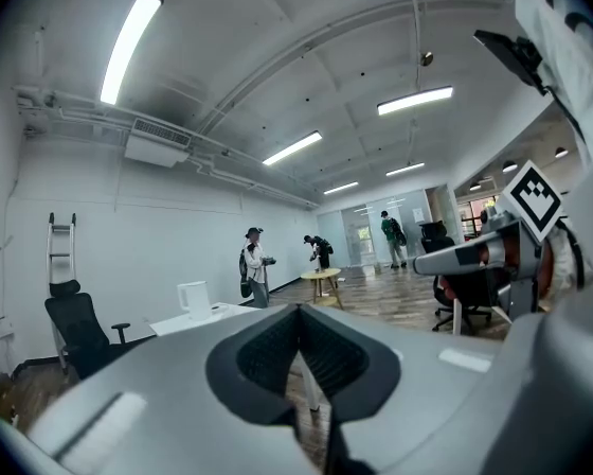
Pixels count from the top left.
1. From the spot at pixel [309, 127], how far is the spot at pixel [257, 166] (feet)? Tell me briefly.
4.8 feet or so.
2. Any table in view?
yes
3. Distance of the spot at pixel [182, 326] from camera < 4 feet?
yes
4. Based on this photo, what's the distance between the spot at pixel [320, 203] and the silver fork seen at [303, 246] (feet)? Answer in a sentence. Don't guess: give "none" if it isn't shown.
none
